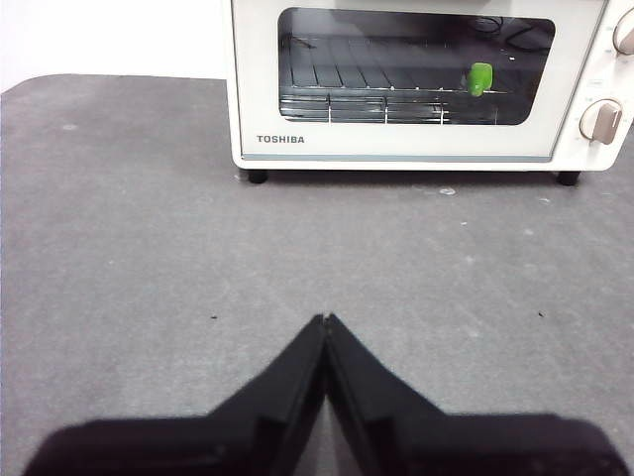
### Quick one: depth of the cream-white oven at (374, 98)?
Looks like 0.386 metres.

### Right or left: which way to slide the gripper toward the cream-white oven?
Looks like right.

